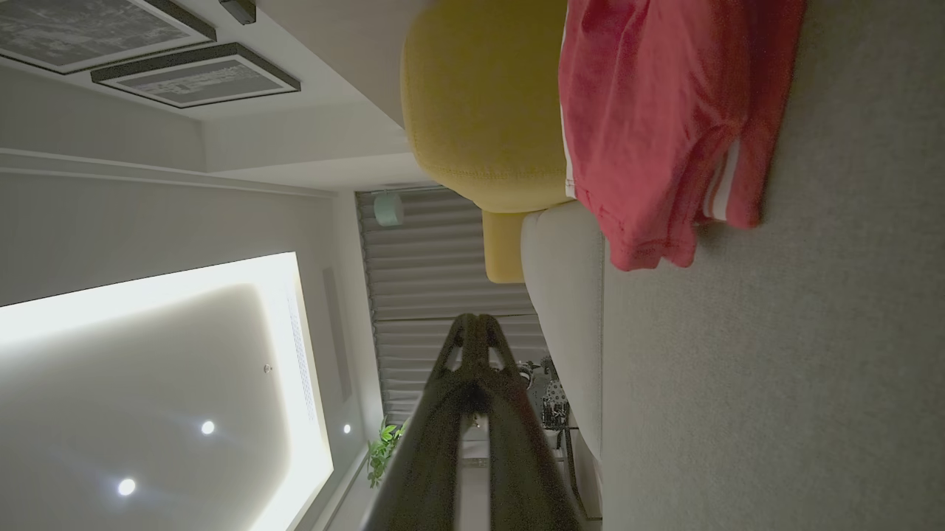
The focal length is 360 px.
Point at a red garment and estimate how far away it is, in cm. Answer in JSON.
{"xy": [664, 110], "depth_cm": 17.3}
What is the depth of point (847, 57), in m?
0.125
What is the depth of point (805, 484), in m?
0.164
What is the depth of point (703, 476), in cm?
24.6
